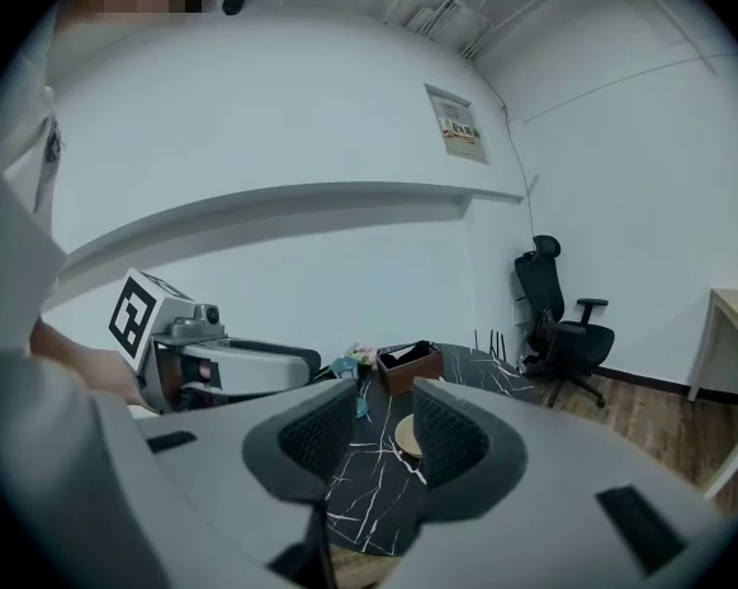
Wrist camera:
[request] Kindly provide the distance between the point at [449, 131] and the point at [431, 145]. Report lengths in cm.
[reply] 31.1 centimeters
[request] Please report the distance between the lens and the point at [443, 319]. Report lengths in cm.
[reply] 109.3 centimeters
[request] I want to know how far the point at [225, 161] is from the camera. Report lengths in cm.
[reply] 51.4 centimeters
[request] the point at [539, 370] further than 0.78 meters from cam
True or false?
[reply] true
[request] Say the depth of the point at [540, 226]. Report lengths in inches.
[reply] 44.6 inches
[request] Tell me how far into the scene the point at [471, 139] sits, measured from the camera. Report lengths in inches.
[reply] 38.5 inches
